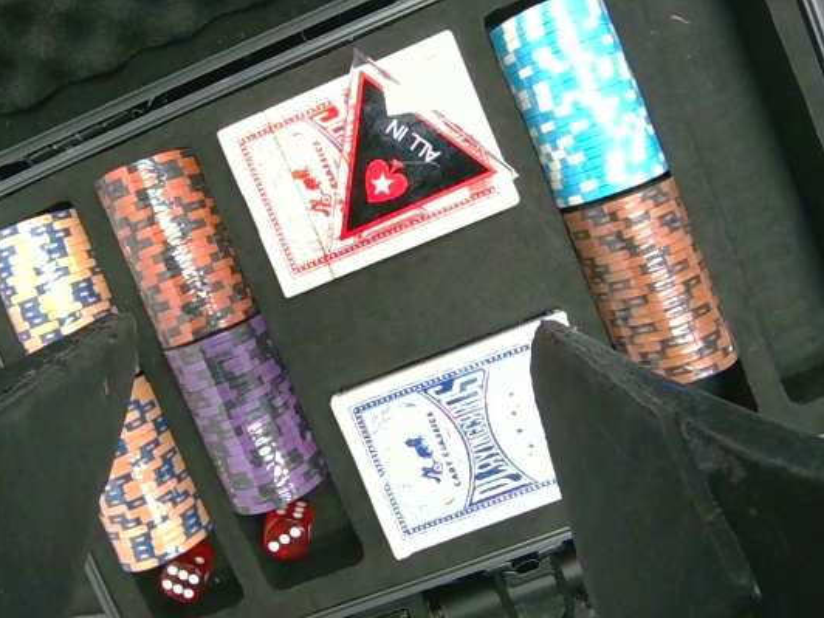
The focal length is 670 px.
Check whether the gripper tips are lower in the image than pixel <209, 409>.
no
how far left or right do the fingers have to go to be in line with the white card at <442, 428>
3.9 centimetres to the right
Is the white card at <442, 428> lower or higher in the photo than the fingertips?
lower
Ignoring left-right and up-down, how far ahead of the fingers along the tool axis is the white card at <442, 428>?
2.5 centimetres
